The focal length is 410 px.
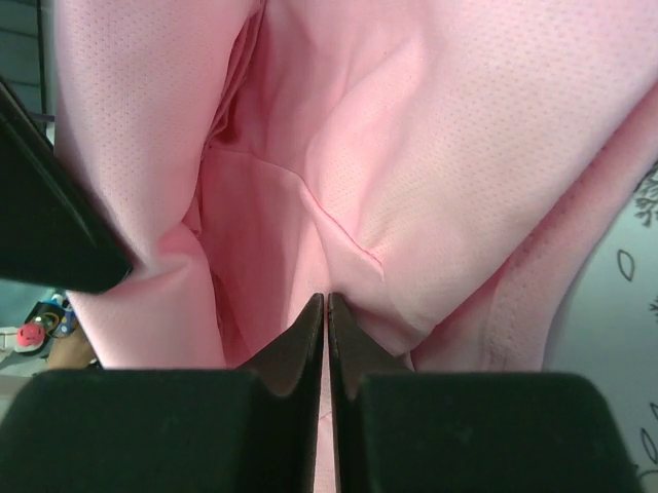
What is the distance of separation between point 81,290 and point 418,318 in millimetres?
91

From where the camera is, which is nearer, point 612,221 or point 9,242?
point 612,221

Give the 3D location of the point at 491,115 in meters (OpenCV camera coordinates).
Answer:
(0.032, -0.027, 0.080)

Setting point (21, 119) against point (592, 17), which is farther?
point (21, 119)

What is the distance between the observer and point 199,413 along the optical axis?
3.2 cm

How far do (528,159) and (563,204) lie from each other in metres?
0.014

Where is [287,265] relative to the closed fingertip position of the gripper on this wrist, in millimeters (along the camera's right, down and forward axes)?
(-14, -14, 0)

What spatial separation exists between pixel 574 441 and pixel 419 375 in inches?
0.48

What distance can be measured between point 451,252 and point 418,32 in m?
0.055

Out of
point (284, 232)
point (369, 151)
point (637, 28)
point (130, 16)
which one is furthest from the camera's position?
point (284, 232)

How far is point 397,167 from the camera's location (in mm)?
104

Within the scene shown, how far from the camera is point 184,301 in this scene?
0.130 m

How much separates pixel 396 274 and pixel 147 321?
0.256ft

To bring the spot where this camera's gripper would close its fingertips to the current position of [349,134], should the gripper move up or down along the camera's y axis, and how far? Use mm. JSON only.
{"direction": "up", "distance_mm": 54}

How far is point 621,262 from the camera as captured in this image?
0.074 meters

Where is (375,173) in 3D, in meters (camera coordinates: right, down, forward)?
(0.013, -0.022, 0.113)

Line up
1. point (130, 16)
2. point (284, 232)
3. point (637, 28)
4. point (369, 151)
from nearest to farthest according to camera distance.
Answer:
point (637, 28)
point (130, 16)
point (369, 151)
point (284, 232)

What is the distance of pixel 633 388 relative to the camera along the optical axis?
73 mm

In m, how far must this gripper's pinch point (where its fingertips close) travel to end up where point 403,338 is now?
0.039

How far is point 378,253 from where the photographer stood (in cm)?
11.6

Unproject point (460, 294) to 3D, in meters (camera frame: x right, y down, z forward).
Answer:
(0.031, 0.010, 0.097)

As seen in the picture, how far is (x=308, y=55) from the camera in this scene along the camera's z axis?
0.130m

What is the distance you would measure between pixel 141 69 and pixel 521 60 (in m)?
0.084

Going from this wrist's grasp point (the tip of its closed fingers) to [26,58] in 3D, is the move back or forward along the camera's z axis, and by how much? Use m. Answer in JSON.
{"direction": "forward", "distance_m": 1.582}

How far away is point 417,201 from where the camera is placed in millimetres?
100

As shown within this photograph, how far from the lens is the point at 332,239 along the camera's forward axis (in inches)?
4.96
